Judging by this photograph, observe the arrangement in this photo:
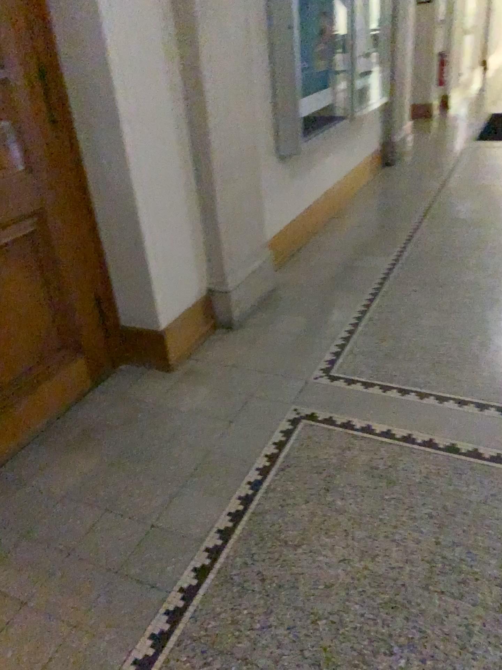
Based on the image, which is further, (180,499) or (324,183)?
(324,183)

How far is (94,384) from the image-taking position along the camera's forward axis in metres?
2.76

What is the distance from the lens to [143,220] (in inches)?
99.6

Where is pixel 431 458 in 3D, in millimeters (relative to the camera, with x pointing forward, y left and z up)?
(2086, -684, -491)

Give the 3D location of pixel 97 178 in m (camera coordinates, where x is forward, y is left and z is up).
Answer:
(2.45, 0.68, 0.66)

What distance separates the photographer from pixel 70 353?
259cm

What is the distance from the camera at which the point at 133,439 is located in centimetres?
236

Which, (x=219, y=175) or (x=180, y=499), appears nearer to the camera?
(x=180, y=499)

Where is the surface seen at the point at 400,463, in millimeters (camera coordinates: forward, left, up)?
(2096, -569, -513)

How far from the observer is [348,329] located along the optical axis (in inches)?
119

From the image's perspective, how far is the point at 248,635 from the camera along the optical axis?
1.55m

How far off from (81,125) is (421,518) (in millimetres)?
2035

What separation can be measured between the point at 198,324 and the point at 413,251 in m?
1.77

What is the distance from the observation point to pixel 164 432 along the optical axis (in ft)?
7.84

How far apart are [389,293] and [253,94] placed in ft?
4.94

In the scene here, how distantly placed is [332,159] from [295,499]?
3728 mm

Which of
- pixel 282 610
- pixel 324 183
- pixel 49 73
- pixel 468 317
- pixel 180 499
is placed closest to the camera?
pixel 282 610

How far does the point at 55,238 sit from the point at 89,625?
1523 mm

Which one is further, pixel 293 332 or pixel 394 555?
pixel 293 332

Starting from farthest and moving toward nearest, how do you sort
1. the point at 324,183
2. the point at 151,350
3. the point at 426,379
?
1. the point at 324,183
2. the point at 151,350
3. the point at 426,379

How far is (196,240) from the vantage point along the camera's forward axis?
2973 mm

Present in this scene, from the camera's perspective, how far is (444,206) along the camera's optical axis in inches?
187

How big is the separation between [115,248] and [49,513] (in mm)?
1195
